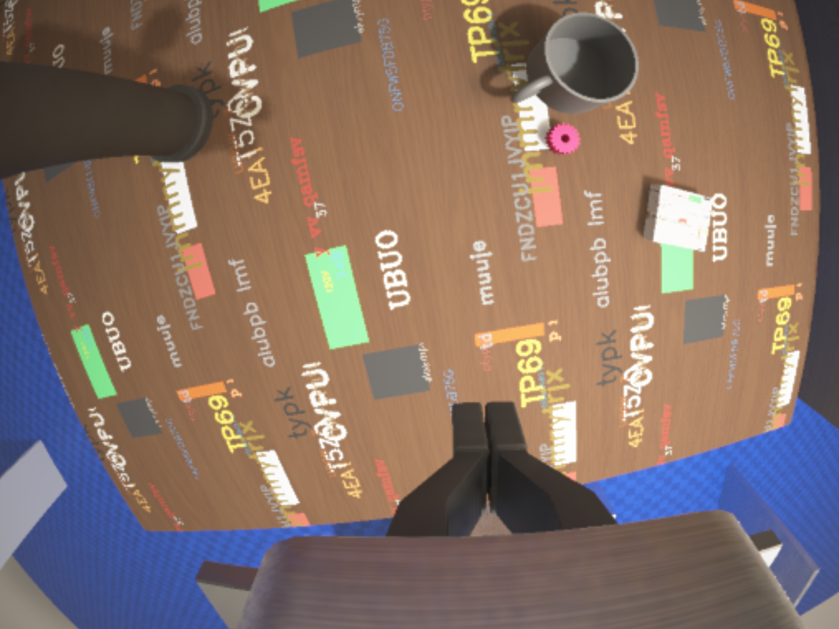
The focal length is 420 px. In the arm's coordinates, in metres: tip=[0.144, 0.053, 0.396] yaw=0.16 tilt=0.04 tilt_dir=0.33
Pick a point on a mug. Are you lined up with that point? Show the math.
Mug: pixel (580, 65)
Where the gripper would land: (444, 256)
Gap right in the picture ≈ 0.145 m
Gap up in the picture ≈ 0.214 m
Picture right, in the arm's axes = (cos(yaw), sin(yaw)) = (cos(0.16), sin(0.16)) = (0.987, 0.159)
Picture up, in the arm's axes = (-sin(yaw), cos(yaw)) = (-0.159, 0.987)
Move = gap right × picture right + gap up × picture up = 0.145 × (0.987, 0.159) + 0.214 × (-0.159, 0.987) = (0.109, 0.234) m
Target = tip + move = (0.144, 0.053) + (0.109, 0.234) = (0.253, 0.287) m
Distance to move = √(0.109² + 0.234²) = 0.258 m
Lined up (within 0.02 m)? 0.258 ≥ 0.02, so no
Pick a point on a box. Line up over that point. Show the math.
Box: pixel (677, 217)
Where the gripper would land: (444, 256)
Gap right in the picture ≈ 0.256 m
Gap up in the picture ≈ 0.054 m
Picture right, in the arm's axes = (cos(yaw), sin(yaw)) = (cos(0.16), sin(0.16)) = (0.987, 0.159)
Picture up, in the arm's axes = (-sin(yaw), cos(yaw)) = (-0.159, 0.987)
Move = gap right × picture right + gap up × picture up = 0.256 × (0.987, 0.159) + 0.054 × (-0.159, 0.987) = (0.244, 0.094) m
Target = tip + move = (0.144, 0.053) + (0.244, 0.094) = (0.388, 0.147) m
Distance to move = √(0.244² + 0.094²) = 0.261 m
Lined up already (within 0.02 m)? 0.261 ≥ 0.02, so no
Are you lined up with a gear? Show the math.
Gear: pixel (566, 136)
Where the gripper would land: (444, 256)
Gap right in the picture ≈ 0.125 m
Gap up in the picture ≈ 0.130 m
Picture right, in the arm's axes = (cos(yaw), sin(yaw)) = (cos(0.16), sin(0.16)) = (0.987, 0.159)
Picture up, in the arm's axes = (-sin(yaw), cos(yaw)) = (-0.159, 0.987)
Move = gap right × picture right + gap up × picture up = 0.125 × (0.987, 0.159) + 0.130 × (-0.159, 0.987) = (0.103, 0.148) m
Target = tip + move = (0.144, 0.053) + (0.103, 0.148) = (0.247, 0.201) m
Distance to move = √(0.103² + 0.148²) = 0.180 m
Lined up (within 0.02 m)? 0.180 ≥ 0.02, so no
